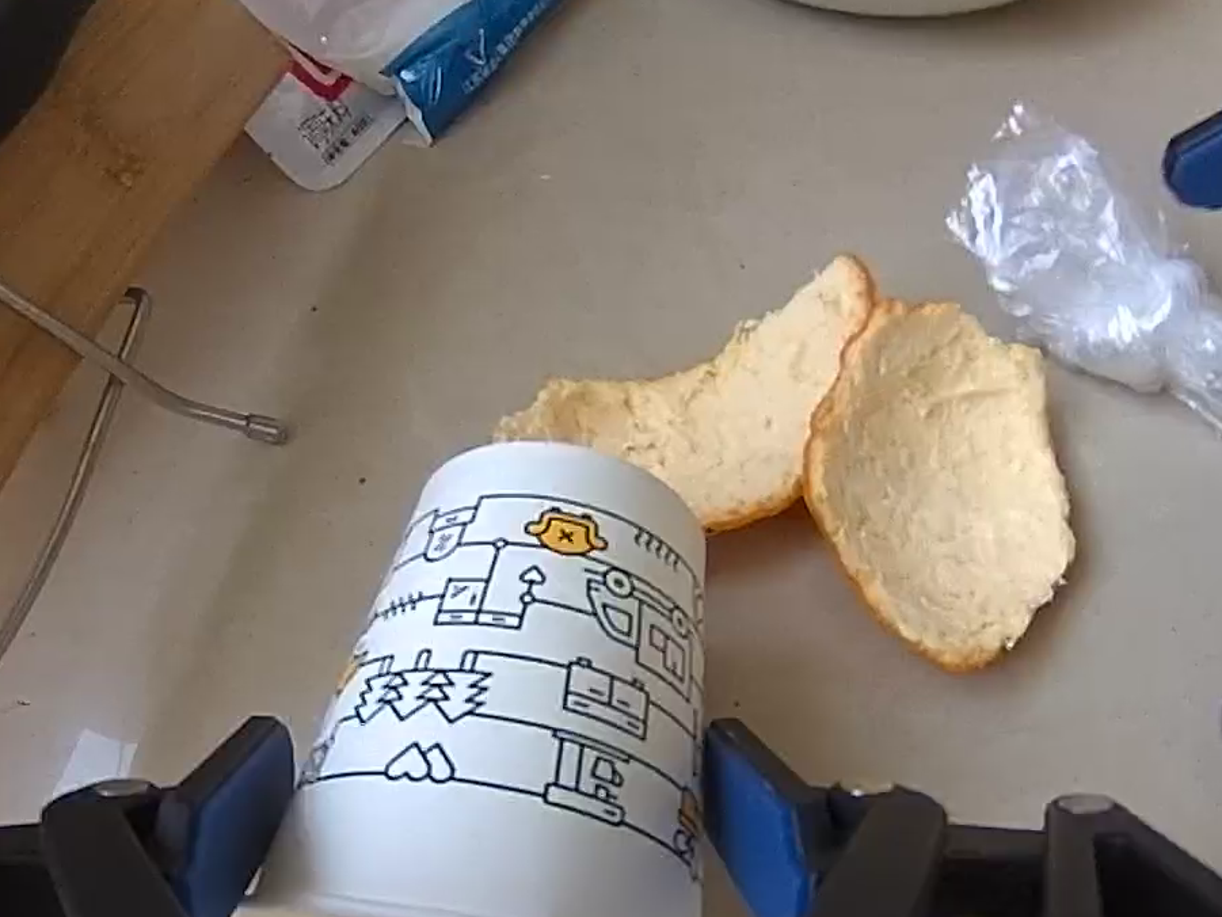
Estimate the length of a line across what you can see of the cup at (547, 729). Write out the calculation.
True size ≈ 5.3 cm
Edges: (320, 729), (700, 729)
Apparent size = 700 - 320 = 380 px
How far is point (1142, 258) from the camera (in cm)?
18.7
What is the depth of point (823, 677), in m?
0.193
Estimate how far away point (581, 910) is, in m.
0.111
